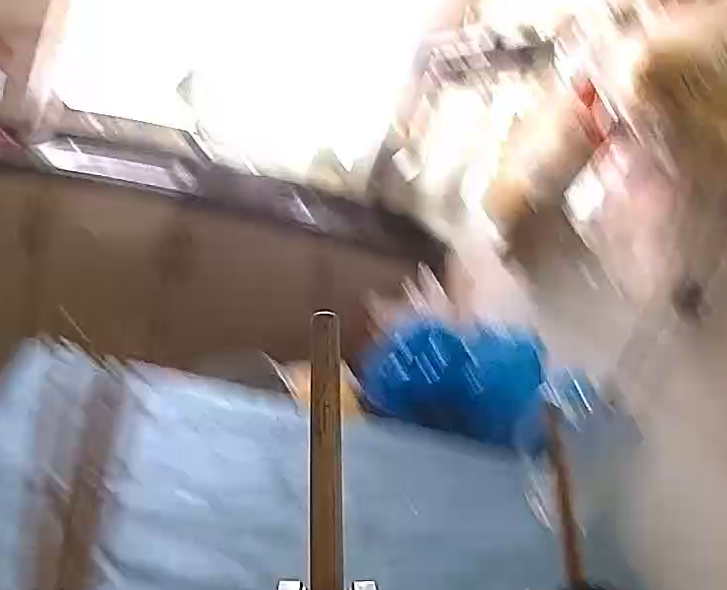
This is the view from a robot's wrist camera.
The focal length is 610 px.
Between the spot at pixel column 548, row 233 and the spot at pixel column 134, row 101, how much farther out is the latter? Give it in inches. 30.9
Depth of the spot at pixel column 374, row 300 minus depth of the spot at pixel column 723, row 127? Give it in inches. 39.3
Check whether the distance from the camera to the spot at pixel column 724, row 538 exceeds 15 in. yes
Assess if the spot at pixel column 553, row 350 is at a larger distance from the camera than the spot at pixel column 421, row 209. no
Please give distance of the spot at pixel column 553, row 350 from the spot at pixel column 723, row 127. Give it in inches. 22.5
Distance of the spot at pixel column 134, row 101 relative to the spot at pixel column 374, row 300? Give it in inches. 45.1
